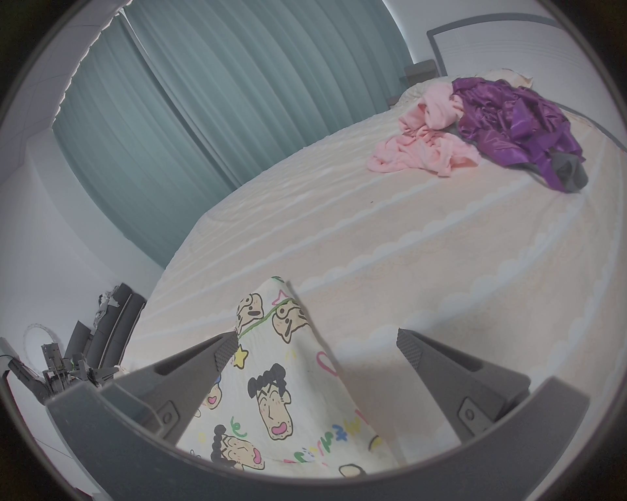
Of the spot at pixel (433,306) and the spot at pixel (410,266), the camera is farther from the spot at pixel (410,266).
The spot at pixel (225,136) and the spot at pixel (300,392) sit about 149.6 centimetres from each other.
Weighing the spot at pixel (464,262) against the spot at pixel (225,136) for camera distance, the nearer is the spot at pixel (464,262).
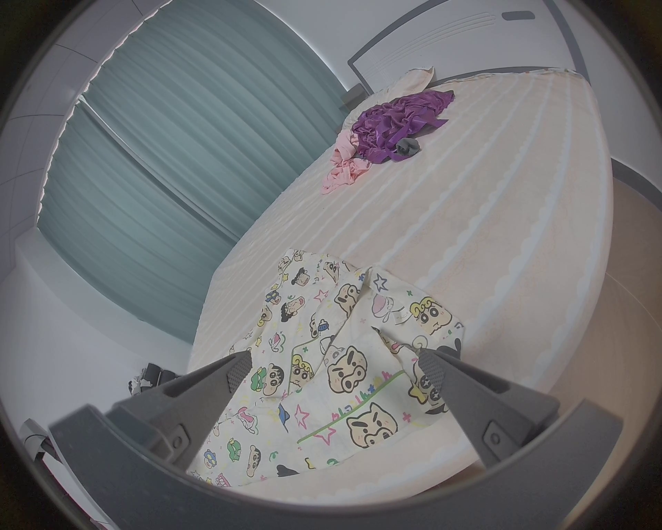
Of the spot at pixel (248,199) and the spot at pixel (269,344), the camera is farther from the spot at pixel (248,199).
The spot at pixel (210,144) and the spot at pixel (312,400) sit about 177.7 centimetres from each other.
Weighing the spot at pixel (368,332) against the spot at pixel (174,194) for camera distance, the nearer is the spot at pixel (368,332).
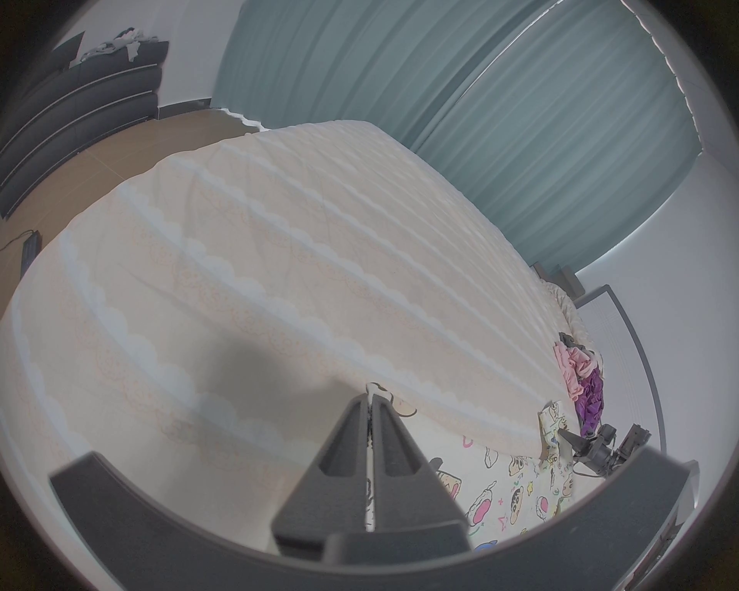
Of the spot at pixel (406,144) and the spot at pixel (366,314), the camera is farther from the spot at pixel (406,144).
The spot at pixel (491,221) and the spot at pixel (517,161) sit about 45.8 centimetres from each other.
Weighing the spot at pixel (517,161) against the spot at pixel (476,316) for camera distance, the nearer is the spot at pixel (476,316).
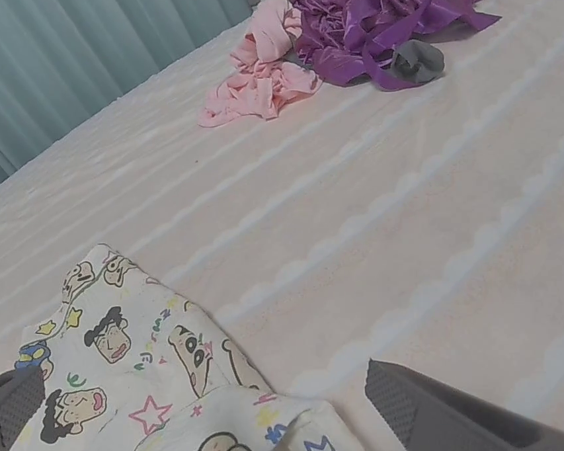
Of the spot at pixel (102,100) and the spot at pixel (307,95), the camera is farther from the spot at pixel (102,100).
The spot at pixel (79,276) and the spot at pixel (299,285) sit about 22.8 centimetres from each other.
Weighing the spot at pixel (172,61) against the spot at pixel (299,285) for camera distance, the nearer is the spot at pixel (299,285).
